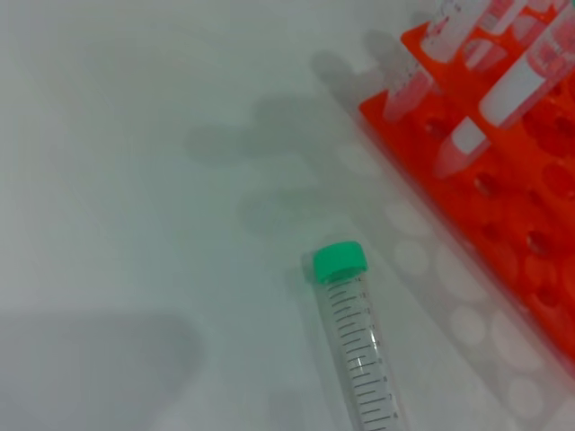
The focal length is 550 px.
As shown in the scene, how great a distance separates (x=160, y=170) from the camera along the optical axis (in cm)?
22.0

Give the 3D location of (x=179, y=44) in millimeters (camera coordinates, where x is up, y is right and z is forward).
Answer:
(79, -47, 252)

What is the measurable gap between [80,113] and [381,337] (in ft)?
0.48

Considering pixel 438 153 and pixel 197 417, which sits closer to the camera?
pixel 197 417

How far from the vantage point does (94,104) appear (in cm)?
22.5

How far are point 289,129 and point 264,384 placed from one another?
0.11 meters

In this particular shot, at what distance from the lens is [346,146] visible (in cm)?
25.3

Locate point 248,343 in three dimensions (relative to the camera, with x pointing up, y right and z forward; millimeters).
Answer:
(-46, -12, 199)

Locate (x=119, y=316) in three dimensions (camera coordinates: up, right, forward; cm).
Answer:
(-3.4, -5.6, 19.0)

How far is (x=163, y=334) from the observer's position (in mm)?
192

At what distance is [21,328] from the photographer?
18.0 cm

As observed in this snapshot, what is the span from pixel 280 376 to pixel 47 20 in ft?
0.58

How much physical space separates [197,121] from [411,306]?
11.9cm

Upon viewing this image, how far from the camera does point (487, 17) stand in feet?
0.76

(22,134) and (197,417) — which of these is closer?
(197,417)

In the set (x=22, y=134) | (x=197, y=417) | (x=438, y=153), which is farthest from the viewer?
(x=438, y=153)

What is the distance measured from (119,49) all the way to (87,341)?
128 millimetres

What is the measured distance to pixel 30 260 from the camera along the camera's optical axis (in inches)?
7.48

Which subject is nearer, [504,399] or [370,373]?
[370,373]

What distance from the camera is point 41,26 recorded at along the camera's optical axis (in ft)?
0.77

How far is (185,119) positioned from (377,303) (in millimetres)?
112

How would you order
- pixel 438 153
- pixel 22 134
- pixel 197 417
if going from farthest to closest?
pixel 438 153 → pixel 22 134 → pixel 197 417

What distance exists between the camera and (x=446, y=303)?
0.758ft
